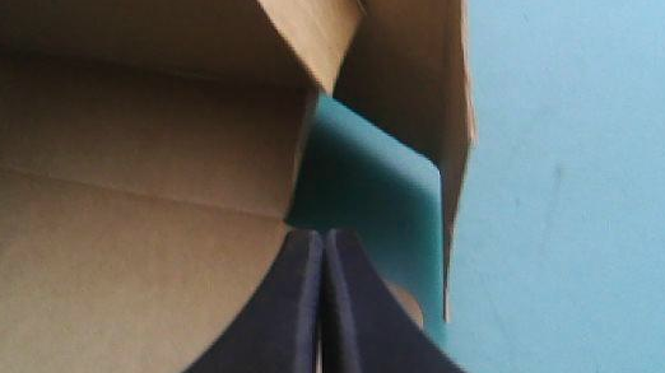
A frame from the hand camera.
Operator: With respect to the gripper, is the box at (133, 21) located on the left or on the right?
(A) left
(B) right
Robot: (A)
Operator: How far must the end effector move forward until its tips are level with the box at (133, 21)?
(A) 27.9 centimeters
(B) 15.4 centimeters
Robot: (A)
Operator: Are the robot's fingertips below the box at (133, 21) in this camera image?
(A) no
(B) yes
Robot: (B)
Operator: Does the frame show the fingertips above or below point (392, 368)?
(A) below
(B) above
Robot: (B)
